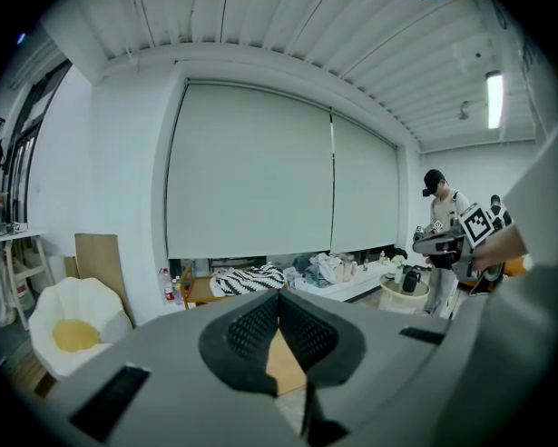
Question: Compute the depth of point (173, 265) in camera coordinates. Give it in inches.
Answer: It's about 45.2 inches away.

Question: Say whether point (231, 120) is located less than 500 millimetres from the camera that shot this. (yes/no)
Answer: no

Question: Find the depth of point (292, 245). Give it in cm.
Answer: It's 142.7 centimetres away.

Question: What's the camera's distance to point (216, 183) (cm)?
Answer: It's roughly 113.4 centimetres from the lens.

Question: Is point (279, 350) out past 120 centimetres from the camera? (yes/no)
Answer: no

